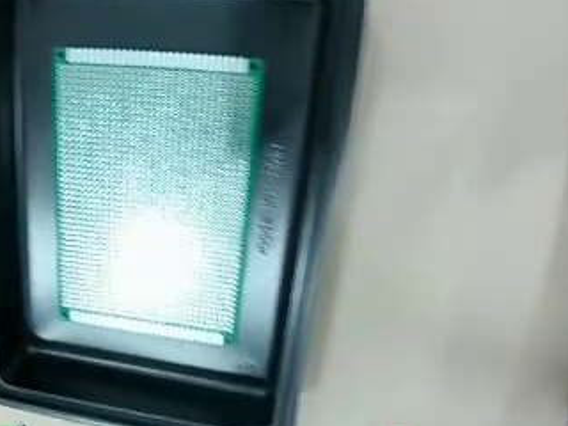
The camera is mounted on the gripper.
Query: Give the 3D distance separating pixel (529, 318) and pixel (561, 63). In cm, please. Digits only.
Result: 10.3
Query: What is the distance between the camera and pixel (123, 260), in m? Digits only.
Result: 0.255
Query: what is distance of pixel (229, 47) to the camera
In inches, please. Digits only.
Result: 8.8
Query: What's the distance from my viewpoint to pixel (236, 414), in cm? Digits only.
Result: 25.5
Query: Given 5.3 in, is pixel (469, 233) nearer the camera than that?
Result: no
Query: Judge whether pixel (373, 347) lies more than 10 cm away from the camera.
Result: yes
